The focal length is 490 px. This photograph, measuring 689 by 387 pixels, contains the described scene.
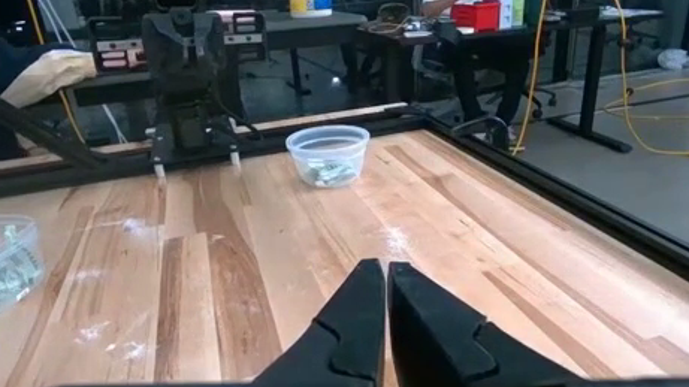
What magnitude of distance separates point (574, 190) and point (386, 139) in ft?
1.032

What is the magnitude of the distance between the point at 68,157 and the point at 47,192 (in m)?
0.057

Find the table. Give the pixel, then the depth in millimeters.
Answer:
(202,269), 453 millimeters

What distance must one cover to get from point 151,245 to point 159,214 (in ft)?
0.250

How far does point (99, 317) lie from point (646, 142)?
3.327m

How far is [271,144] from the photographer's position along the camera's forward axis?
750 millimetres

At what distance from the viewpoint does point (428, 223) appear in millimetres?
502

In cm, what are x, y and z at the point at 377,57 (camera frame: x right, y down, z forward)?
(19.6, -80.9, 288.1)

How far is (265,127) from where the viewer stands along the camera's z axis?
2.765ft

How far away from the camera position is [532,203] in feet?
1.712

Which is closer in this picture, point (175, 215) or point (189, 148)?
point (175, 215)

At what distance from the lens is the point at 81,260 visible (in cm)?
48.4

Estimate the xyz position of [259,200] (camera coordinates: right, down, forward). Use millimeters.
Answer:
(-103, 9, 586)

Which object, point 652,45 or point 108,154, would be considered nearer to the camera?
point 108,154

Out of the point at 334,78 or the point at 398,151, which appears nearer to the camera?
the point at 398,151

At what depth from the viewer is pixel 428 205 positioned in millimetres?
542

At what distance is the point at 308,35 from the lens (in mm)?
1212

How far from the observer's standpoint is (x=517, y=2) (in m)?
2.545
